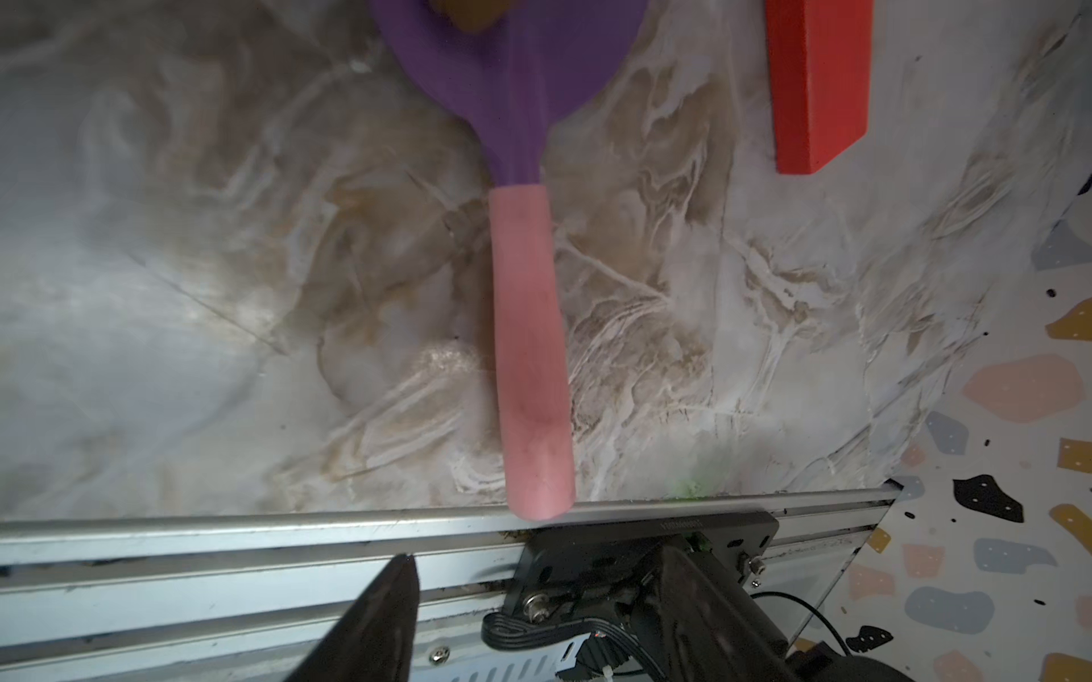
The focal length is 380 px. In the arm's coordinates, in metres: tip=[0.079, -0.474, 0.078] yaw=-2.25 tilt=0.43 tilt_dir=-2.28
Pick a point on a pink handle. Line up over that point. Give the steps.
Pink handle: pixel (532, 370)
Spot straight below the gripper: (472, 426)
Error right in the picture ≈ 0.015 m
Error up in the picture ≈ 0.031 m
Picture right, in the arm's axes = (cos(yaw), sin(yaw)) = (cos(-2.25), sin(-2.25)) = (-0.628, -0.778)
Picture up, in the arm's axes = (-sin(yaw), cos(yaw)) = (0.778, -0.628)
Move = error right * picture right + error up * picture up = 0.015 * (-0.628, -0.778) + 0.031 * (0.778, -0.628) = (0.015, -0.031) m
Goal = tip + move = (0.079, -0.474) + (0.015, -0.031) = (0.094, -0.505) m
Length of the move = sqrt(0.015^2 + (-0.031)^2) = 0.034 m
Lined up before the move (within 0.02 m)? 0.034 >= 0.02, so no
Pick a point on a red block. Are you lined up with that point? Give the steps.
Red block: pixel (817, 32)
Spot straight below the gripper: (472, 426)
Error right in the picture ≈ 0.118 m
Error up in the picture ≈ 0.118 m
Picture right, in the arm's axes = (cos(yaw), sin(yaw)) = (cos(-2.25), sin(-2.25)) = (-0.628, -0.778)
Picture up, in the arm's axes = (-sin(yaw), cos(yaw)) = (0.778, -0.628)
Move = error right * picture right + error up * picture up = 0.118 * (-0.628, -0.778) + 0.118 * (0.778, -0.628) = (0.018, -0.166) m
Goal = tip + move = (0.079, -0.474) + (0.018, -0.166) = (0.097, -0.640) m
Length of the move = sqrt(0.018^2 + (-0.166)^2) = 0.167 m
Lined up (within 0.02 m)? 0.167 >= 0.02, so no
